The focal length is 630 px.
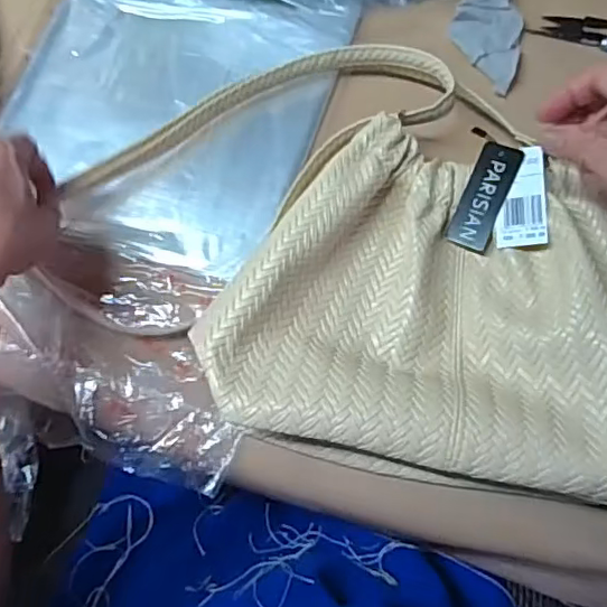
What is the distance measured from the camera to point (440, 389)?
373mm

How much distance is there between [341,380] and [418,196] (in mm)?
140

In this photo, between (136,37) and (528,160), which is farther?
(136,37)

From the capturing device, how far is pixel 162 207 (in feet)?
1.527

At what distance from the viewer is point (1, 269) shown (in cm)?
33.7

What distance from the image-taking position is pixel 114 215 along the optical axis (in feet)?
1.519

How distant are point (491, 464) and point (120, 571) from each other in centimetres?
26.4

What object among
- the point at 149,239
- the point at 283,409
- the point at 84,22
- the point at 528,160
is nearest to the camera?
the point at 283,409

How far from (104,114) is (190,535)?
12.70 inches

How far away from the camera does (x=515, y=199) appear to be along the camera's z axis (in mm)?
408

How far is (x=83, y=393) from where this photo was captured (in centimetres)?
41.1

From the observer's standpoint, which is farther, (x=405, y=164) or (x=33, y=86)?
(x=33, y=86)

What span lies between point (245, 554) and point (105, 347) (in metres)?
0.185

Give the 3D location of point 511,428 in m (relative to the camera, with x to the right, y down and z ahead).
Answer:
(0.117, 0.068, 0.353)

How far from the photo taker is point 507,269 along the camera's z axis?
407 mm

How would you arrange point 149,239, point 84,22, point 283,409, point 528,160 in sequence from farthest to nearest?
1. point 84,22
2. point 149,239
3. point 528,160
4. point 283,409

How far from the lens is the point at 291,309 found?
0.402 meters

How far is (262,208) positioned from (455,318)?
0.523 feet

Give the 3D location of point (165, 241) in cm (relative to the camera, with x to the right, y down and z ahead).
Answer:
(-9.8, -4.7, 45.8)

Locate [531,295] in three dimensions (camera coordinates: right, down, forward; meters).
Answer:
(0.147, -0.007, 0.397)

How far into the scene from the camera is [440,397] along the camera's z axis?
14.39 inches

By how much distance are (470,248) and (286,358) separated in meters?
0.145

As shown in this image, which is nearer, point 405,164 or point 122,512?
point 405,164
